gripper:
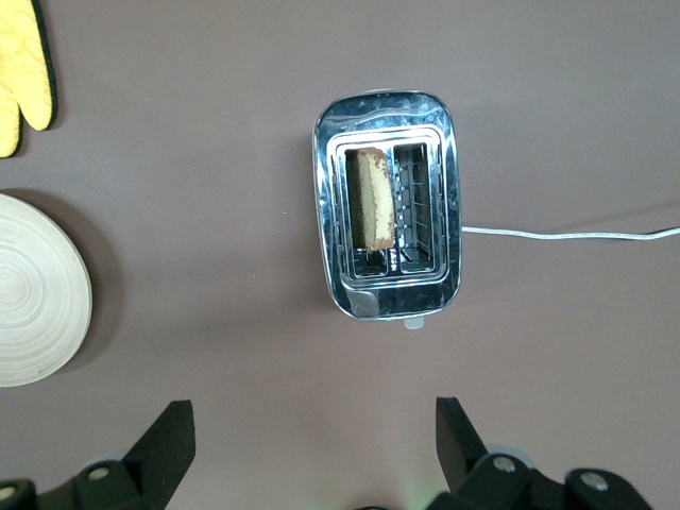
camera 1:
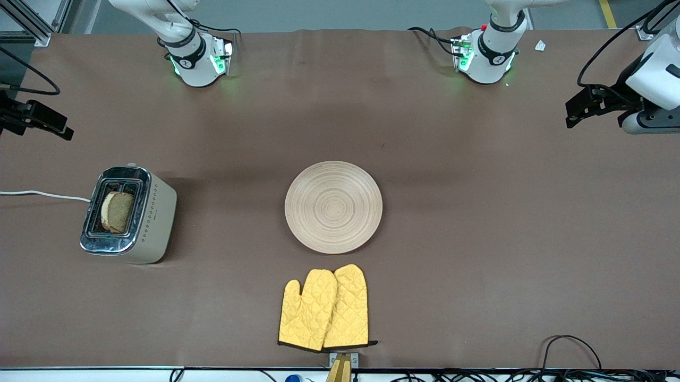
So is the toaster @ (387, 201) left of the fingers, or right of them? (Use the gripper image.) Right, no doubt.
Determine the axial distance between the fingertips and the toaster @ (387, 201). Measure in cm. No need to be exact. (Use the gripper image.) Close to 25 centimetres.
